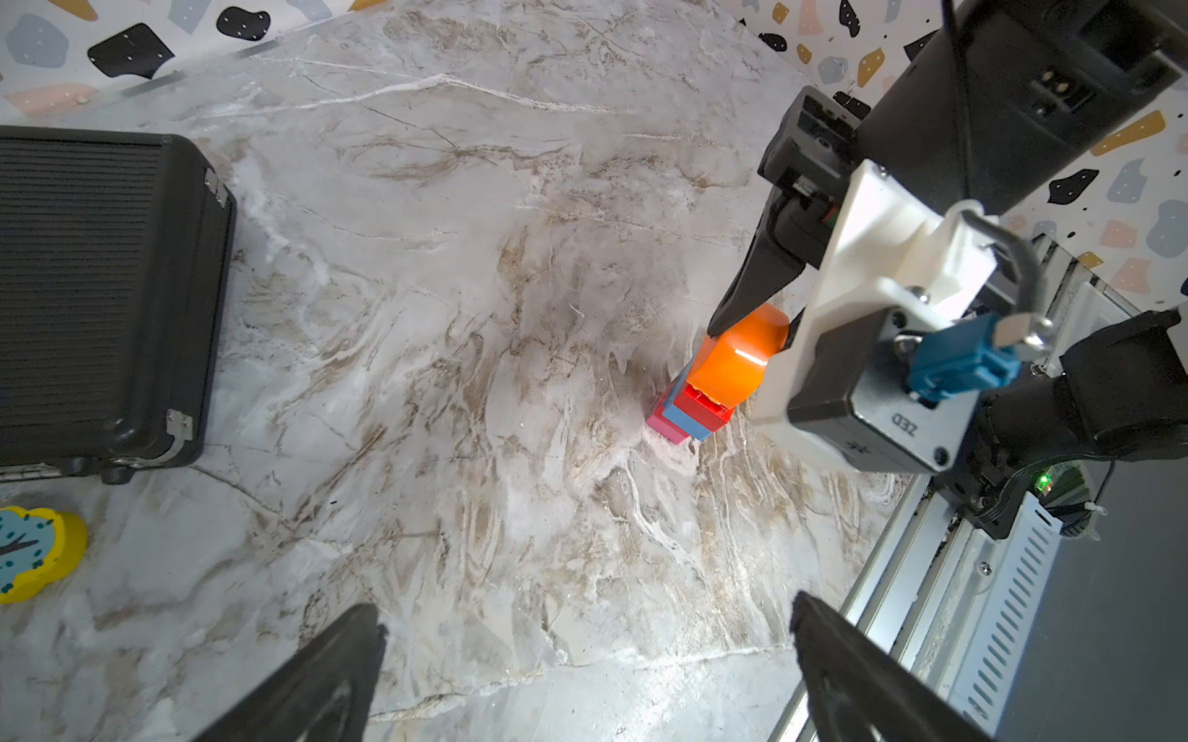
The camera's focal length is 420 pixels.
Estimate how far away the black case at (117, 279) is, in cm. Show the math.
True size ~ 21.0 cm
Edges: (117, 133), (117, 482)
Size in the image = 482 - 133 = 349 px
Distance from the camera = focal length * true size / size in the image = 420 * 21.0 / 349 = 25.3 cm
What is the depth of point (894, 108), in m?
0.140
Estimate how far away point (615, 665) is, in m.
0.280
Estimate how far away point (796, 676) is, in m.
0.298
